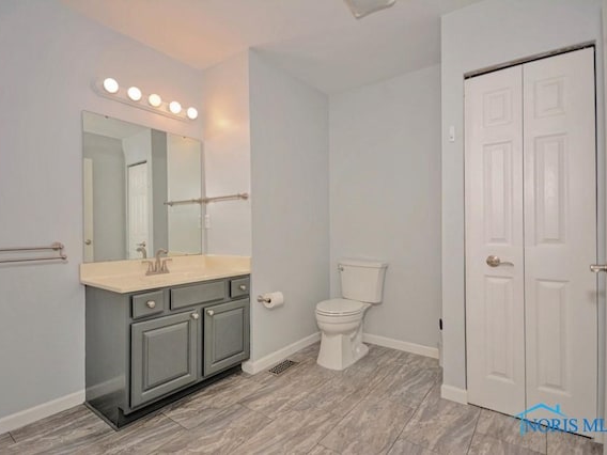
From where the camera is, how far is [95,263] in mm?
2129

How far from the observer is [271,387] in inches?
90.4

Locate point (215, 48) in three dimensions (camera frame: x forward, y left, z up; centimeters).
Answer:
(249, 67, 136)

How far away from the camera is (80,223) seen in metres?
2.07

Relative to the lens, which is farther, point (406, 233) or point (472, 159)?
point (406, 233)

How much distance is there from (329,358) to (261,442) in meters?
1.04

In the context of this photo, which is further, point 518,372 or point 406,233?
point 406,233

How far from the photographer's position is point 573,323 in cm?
178

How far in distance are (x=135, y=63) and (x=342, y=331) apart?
2.55m

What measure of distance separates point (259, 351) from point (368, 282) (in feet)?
3.71

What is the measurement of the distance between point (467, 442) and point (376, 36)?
8.43 ft

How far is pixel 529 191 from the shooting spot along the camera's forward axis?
74.5 inches

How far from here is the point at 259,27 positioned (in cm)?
225

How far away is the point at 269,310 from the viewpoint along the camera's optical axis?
106 inches

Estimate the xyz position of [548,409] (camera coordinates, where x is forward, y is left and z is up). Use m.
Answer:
(1.85, -1.33, -0.99)

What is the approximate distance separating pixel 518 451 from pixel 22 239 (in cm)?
284

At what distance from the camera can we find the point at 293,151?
2.96 metres

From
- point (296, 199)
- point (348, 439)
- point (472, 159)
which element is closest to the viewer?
point (348, 439)

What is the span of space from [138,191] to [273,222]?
3.45 ft

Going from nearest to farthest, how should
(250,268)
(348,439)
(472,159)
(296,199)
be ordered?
(348,439)
(472,159)
(250,268)
(296,199)

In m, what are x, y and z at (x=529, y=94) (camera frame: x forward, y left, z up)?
(1.90, -1.26, 0.74)

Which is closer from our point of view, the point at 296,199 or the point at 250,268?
the point at 250,268

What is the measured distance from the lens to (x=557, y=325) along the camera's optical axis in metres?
1.83
